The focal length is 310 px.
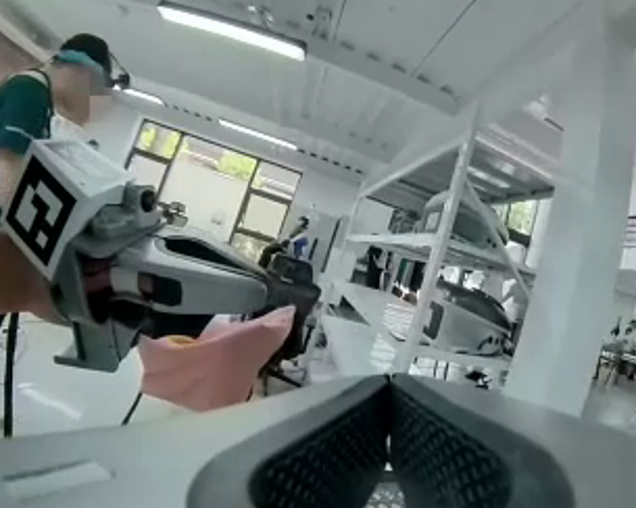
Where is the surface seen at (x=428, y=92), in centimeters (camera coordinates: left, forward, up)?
(-88.2, 231.5, 136.3)

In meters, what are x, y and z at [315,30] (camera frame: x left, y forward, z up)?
(0.092, 2.154, 1.741)

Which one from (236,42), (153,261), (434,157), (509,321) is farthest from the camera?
(236,42)

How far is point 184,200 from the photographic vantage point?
529.8 centimetres

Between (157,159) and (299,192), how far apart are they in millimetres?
2604

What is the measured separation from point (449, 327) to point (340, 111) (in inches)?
119.97

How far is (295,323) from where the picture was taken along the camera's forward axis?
93.28 inches

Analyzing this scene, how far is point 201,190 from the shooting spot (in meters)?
5.285

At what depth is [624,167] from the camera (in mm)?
819

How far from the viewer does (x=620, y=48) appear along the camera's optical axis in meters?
0.802

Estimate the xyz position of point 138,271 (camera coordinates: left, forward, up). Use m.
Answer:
(0.117, 0.202, -0.013)

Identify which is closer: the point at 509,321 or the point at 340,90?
the point at 509,321

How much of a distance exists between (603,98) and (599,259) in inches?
25.57

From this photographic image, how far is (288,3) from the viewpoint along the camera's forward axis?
1.922 meters

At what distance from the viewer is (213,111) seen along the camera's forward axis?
458.0cm

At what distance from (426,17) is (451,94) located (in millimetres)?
875

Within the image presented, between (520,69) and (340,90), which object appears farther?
(340,90)

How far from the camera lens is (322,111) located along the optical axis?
3.630 m

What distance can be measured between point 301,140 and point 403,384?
4718 millimetres

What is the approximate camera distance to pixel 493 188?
1491 millimetres

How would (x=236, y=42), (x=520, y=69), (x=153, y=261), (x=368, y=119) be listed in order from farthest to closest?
(x=368, y=119) > (x=236, y=42) > (x=520, y=69) > (x=153, y=261)

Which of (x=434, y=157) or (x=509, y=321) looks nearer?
(x=509, y=321)

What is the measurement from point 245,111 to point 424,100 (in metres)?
2.866
